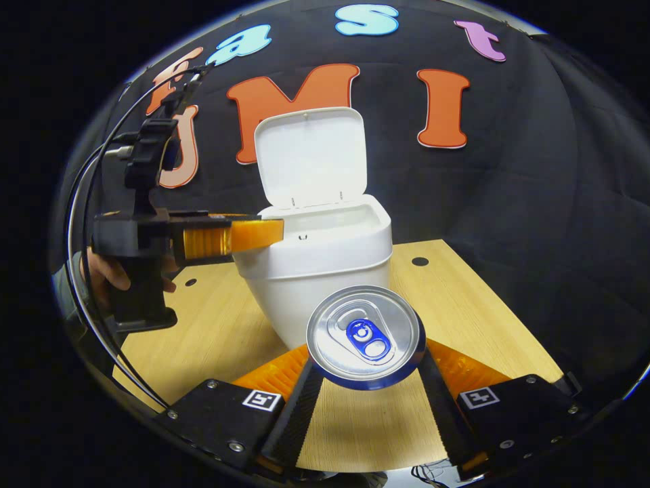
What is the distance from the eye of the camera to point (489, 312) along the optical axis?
0.34 m

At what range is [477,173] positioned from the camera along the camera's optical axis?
1.600 feet

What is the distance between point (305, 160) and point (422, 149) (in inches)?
13.41

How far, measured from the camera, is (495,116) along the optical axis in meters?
0.36

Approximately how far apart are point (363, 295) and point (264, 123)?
34.3cm

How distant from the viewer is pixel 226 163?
55.7 centimetres

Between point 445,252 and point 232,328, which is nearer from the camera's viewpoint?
point 232,328

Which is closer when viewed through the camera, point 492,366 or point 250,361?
point 492,366

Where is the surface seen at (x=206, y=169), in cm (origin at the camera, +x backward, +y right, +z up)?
(-56.6, -38.1, 25.9)

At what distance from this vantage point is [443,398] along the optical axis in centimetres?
5.8

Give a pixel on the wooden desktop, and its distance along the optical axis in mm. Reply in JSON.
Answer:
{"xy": [474, 319], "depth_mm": 334}

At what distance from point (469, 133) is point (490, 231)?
14.16 inches

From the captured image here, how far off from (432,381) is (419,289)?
1.400 ft

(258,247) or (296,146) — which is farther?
(296,146)

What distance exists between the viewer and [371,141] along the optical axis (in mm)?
489

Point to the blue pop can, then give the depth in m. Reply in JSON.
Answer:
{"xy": [367, 336], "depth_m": 0.102}

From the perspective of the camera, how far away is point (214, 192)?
61.5 cm

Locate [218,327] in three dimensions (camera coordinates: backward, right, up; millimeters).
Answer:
(-444, -269, -221)

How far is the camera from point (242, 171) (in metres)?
0.57
